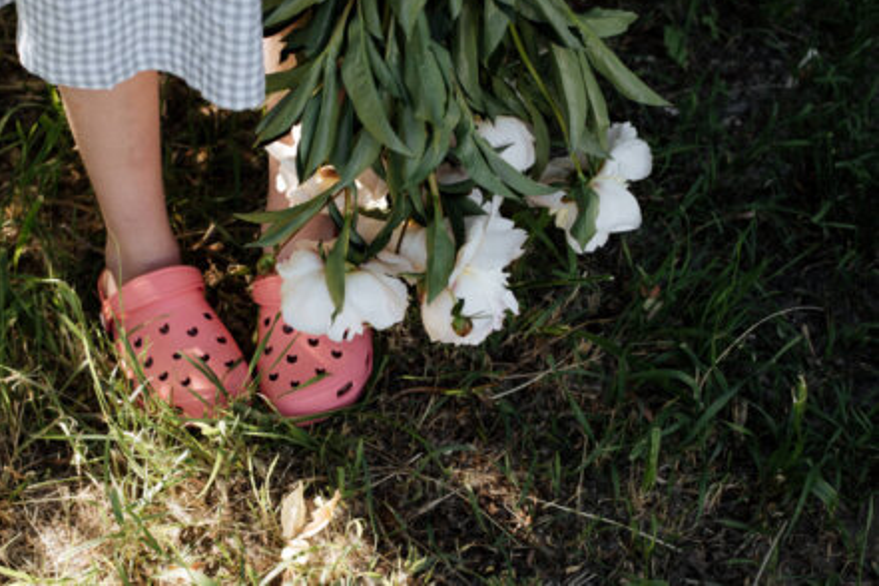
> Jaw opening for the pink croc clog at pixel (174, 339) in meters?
Somewhere near 0.11 metres.
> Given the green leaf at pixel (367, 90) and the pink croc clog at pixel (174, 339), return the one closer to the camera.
The green leaf, by the look of it.
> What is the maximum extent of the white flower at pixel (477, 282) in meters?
About 0.13 metres.
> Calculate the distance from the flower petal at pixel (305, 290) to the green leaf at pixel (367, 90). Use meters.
The distance is about 0.22 metres.
